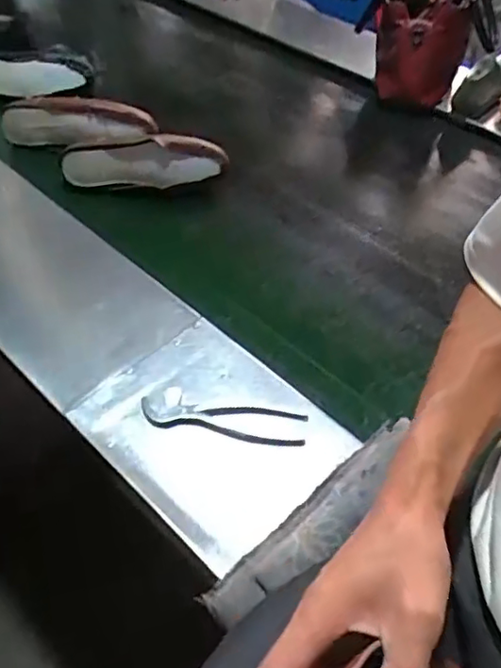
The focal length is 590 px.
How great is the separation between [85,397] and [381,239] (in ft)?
1.762

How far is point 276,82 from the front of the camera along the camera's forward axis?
1.408 metres

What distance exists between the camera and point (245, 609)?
1.789ft

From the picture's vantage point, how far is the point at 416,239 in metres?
0.974

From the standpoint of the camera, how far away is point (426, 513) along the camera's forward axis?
0.357 m

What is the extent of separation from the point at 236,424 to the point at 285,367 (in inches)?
4.34

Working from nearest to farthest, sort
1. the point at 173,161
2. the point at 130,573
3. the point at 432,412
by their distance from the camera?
the point at 432,412
the point at 173,161
the point at 130,573

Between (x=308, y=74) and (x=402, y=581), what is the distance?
4.538 ft

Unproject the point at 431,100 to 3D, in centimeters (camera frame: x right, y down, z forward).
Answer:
(39.6, -51.0, 126.6)

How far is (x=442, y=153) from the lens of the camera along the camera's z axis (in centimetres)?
118.5

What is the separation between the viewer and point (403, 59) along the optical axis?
3.960ft

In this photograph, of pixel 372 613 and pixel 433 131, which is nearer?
pixel 372 613

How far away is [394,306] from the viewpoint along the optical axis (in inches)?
33.86

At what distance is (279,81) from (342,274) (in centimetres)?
72.8

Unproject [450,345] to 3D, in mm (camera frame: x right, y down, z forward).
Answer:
(145, 8, 428)

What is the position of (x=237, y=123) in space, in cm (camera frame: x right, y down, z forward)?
(-3.1, -49.6, 137.9)

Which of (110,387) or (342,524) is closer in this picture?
(342,524)

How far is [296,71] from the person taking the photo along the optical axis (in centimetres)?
144.4

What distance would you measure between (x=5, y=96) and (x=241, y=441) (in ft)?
3.052

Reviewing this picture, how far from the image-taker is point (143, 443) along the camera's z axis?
693 mm

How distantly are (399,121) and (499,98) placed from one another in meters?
0.230

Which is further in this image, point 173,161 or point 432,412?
point 173,161

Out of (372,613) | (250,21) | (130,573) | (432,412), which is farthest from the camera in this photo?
(250,21)
